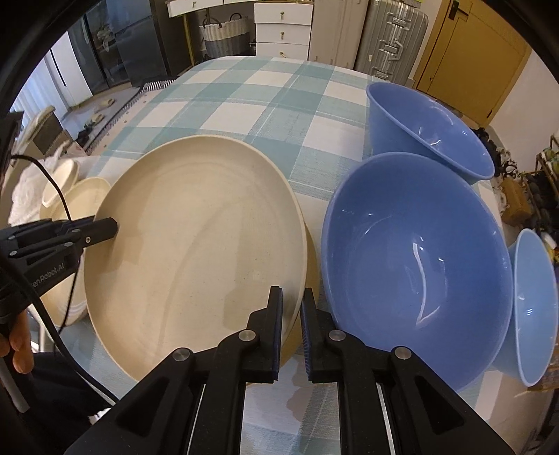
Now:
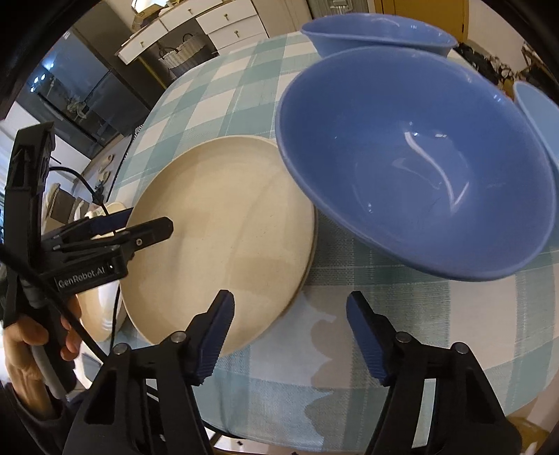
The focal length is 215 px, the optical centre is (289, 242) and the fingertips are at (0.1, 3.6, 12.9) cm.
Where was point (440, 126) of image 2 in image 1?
[441, 250]
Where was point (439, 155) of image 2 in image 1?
[429, 272]
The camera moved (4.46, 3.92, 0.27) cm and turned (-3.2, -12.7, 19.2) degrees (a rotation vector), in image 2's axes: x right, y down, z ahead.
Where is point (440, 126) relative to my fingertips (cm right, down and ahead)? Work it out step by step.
In image 1: (441, 250)
Lens distortion: too large to triangulate
Depth ≈ 13.6 cm
Right of the camera ≈ 13.5 cm
Down from the camera ≈ -10.3 cm
From the fingertips = (right, down, depth) - fingertips = (13.5, -10.3, 13.6) - (0.1, 3.6, 12.9) = (13.4, -13.9, 0.7) cm
Between the fingers? no
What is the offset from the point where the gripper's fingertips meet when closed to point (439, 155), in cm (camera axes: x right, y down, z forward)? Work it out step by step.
In image 1: (429, 272)
Lens distortion: too large to triangulate
Depth ≈ 14.3 cm
Right of the camera ≈ 13.1 cm
Down from the camera ≈ -7.6 cm
From the fingertips = (right, down, depth) - fingertips = (13.1, -7.6, 14.3) - (0.1, 3.6, 12.9) = (13.0, -11.2, 1.4) cm
Between the fingers? no
